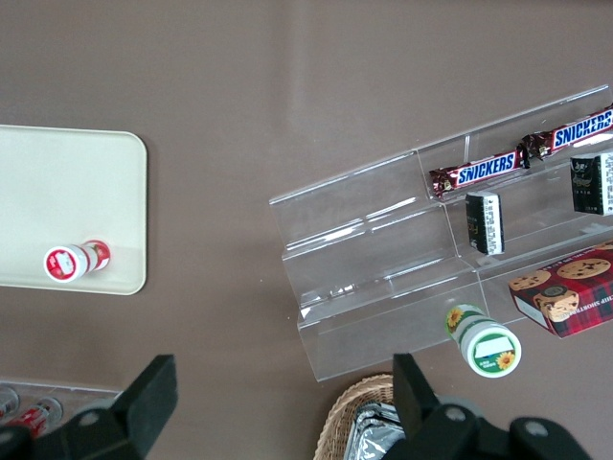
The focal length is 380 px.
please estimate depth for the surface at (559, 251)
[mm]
Around 533 millimetres
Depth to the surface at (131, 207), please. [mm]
Around 601 millimetres
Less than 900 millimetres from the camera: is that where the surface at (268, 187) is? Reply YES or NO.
YES
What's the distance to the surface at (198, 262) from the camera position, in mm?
Around 609 millimetres
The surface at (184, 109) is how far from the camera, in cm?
Around 57.7 centimetres
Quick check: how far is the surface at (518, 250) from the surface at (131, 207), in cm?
Around 59.3 centimetres
